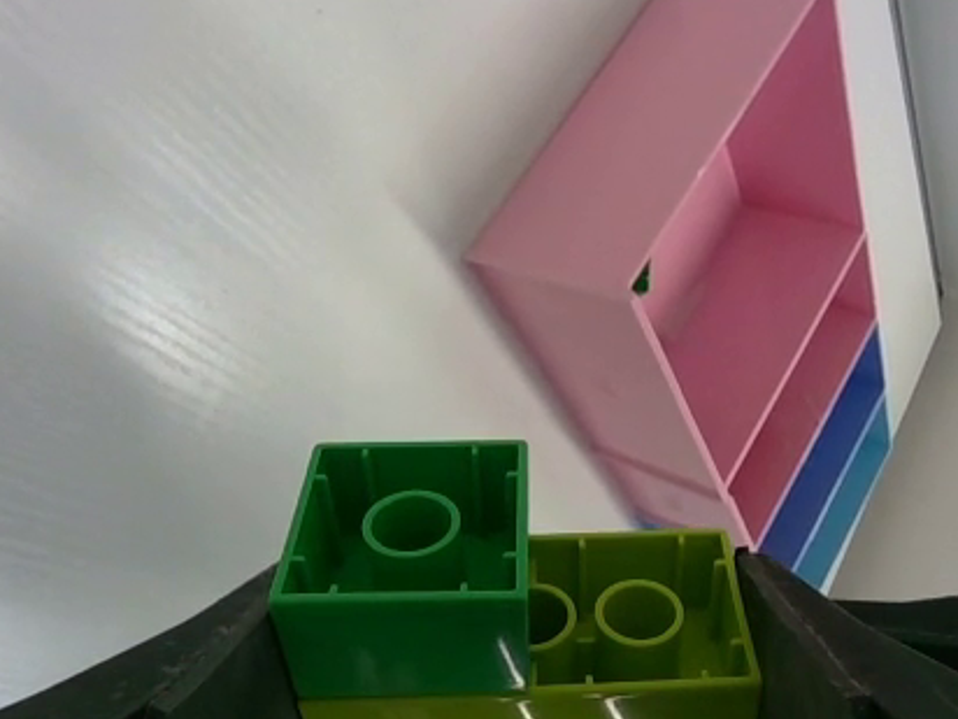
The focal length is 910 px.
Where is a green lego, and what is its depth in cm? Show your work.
Position in the image: (398, 587)
Endpoints: (397, 446), (400, 695)
Span in the image = √((400 − 397)² + (695 − 446)²) = 249 px
Physical span ≈ 3.7 cm
Depth = focal length × physical span / span in the image = 910 × 3.7 / 249 = 13.5 cm
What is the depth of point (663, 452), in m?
0.40
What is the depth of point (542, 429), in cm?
41.0
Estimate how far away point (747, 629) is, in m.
0.13
